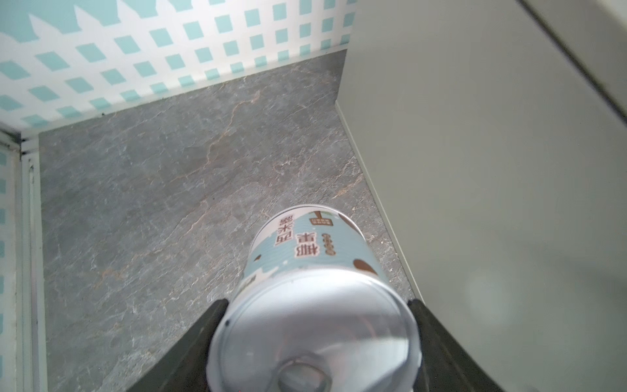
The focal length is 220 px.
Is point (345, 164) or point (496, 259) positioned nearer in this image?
point (496, 259)

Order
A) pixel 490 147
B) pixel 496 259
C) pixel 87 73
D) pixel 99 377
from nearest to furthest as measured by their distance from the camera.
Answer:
pixel 490 147 < pixel 496 259 < pixel 99 377 < pixel 87 73

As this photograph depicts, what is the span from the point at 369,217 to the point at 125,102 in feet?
1.93

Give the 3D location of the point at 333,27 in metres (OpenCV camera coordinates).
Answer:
(0.039, -0.384, 0.557)

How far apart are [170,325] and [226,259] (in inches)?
4.70

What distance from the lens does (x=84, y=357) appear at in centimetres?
32.6

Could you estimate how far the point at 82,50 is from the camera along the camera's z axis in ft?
1.28

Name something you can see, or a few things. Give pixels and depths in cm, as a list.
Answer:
- light blue can (305,251): 8.0 cm

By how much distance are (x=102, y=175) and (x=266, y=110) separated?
33.5 centimetres

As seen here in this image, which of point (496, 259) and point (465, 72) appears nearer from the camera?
point (465, 72)

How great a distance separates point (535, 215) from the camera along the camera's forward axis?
0.553 ft

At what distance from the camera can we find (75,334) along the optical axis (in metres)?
0.33

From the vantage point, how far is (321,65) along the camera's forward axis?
1.796 ft

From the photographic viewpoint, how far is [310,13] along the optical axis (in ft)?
1.65

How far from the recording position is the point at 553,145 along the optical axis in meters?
0.15

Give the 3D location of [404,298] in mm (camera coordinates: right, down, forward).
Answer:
(153, 181, 387)

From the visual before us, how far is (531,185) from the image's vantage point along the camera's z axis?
0.17 m

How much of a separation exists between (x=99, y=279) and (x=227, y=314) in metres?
0.45
